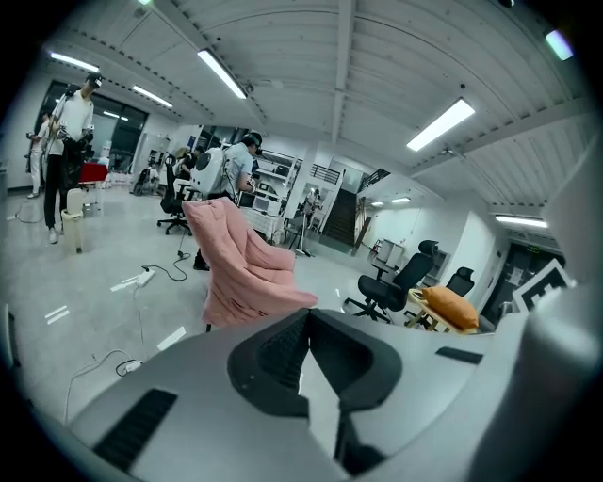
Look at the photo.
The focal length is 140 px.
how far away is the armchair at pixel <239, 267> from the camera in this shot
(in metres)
0.49 m.
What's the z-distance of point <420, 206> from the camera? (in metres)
Maybe 3.57 m.
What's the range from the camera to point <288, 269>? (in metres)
The camera is 1.10 m from point <288, 269>.
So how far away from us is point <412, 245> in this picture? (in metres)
It's about 3.60 m away.
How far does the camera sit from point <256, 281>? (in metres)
I'd estimate 0.52 m.
